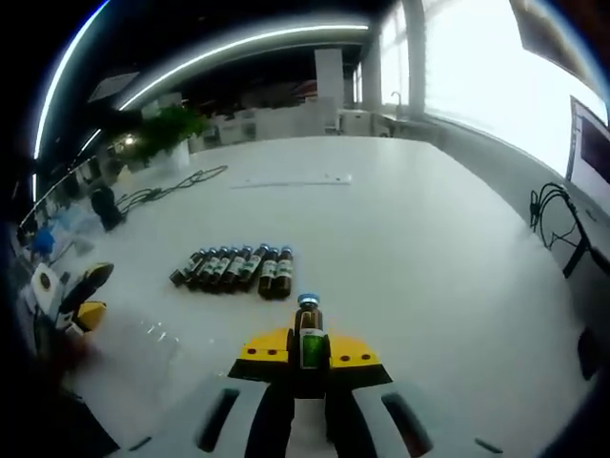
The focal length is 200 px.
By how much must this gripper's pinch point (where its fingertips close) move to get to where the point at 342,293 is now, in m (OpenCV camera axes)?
(0.018, 0.009, 0.085)

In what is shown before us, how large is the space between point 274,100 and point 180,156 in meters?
4.197

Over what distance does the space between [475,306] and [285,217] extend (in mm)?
315

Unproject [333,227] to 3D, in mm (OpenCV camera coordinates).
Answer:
(27, -11, 309)

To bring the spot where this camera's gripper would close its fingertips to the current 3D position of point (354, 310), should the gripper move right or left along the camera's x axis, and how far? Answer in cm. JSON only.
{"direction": "right", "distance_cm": 2.8}

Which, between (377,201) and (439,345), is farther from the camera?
(377,201)

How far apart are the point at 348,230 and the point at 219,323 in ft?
0.713

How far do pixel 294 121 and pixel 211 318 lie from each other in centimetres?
131.5

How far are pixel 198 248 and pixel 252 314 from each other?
0.166 metres

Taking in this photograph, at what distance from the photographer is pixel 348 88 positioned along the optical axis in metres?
3.797

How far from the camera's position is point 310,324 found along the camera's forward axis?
0.336 ft

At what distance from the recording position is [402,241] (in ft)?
0.889

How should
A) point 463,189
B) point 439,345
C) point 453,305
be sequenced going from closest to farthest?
1. point 439,345
2. point 453,305
3. point 463,189

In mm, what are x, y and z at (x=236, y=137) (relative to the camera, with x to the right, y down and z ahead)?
(-1692, -2083, 3750)

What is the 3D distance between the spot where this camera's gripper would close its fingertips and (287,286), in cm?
9.1

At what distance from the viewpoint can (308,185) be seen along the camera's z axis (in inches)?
17.31

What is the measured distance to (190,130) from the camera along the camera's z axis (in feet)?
2.046

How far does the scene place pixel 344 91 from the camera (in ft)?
12.460

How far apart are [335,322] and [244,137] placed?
438.5cm

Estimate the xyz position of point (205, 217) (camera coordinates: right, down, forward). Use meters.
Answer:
(-0.224, -0.036, 0.366)

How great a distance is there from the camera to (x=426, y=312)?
17.9 centimetres

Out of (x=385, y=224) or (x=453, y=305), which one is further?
(x=385, y=224)

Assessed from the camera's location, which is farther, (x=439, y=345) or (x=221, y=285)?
(x=221, y=285)

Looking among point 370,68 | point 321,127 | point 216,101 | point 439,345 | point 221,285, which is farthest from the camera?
point 216,101

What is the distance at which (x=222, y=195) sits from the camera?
442 millimetres

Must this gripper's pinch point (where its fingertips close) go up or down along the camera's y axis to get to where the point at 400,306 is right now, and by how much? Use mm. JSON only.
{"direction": "down", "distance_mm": 21}

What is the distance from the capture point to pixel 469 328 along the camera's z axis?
0.496 feet
